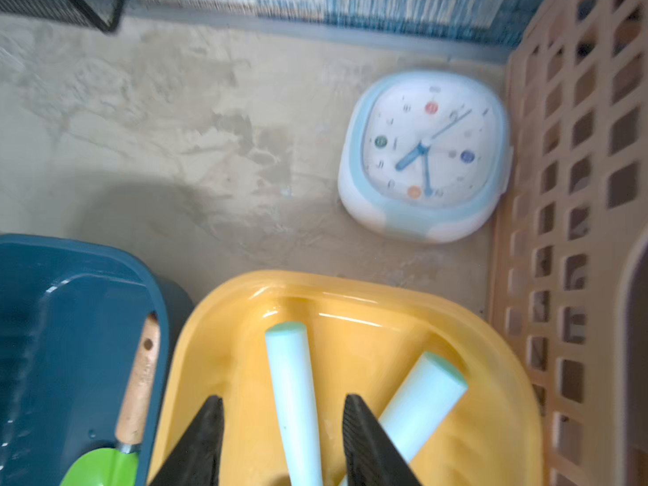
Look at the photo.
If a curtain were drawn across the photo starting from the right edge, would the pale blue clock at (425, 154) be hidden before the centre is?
yes
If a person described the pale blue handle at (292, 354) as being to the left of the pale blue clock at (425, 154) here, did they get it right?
yes
